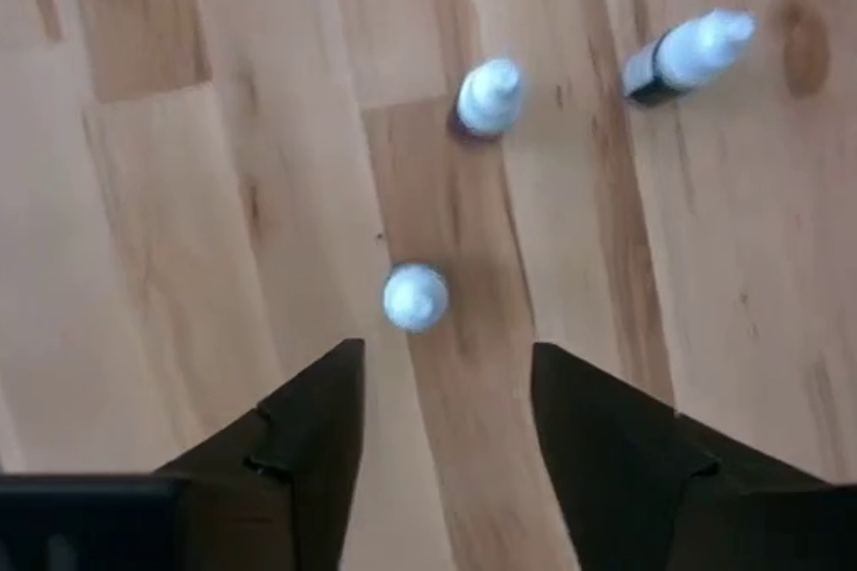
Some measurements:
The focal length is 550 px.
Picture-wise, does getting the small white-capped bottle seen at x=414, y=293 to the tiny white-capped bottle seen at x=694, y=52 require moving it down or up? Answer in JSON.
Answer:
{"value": "up"}
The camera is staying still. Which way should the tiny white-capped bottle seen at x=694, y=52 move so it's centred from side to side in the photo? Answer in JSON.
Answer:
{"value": "left"}
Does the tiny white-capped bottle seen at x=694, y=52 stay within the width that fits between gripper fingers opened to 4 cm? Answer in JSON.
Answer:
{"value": true}
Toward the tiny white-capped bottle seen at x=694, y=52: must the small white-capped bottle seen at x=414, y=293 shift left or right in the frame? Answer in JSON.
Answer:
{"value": "right"}
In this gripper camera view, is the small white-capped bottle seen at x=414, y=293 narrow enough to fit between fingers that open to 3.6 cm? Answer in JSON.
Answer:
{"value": true}
